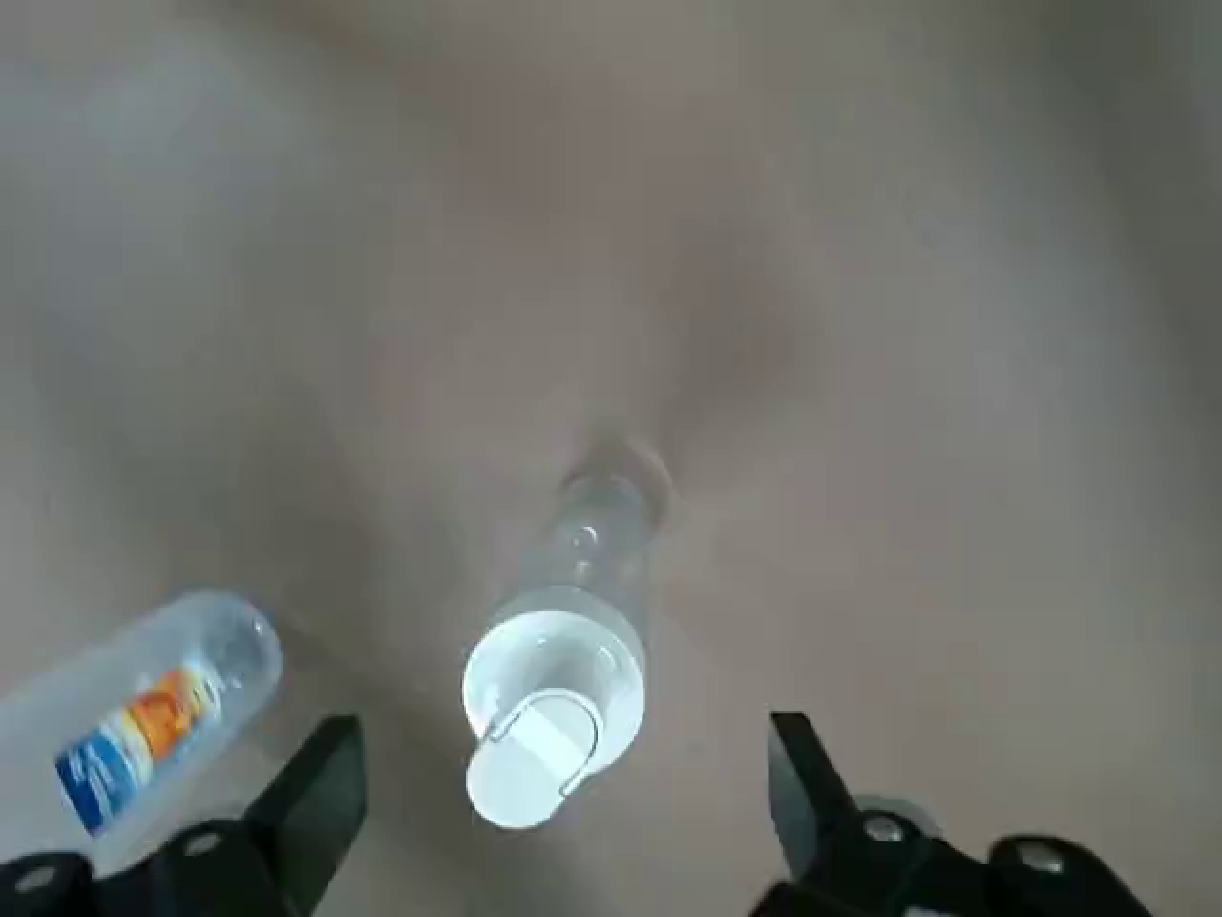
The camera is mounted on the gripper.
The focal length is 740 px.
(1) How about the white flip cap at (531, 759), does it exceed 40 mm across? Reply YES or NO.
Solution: NO
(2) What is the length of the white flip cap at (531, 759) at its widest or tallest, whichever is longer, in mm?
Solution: roughly 45 mm
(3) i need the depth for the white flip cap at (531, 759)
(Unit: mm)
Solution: roughly 209 mm
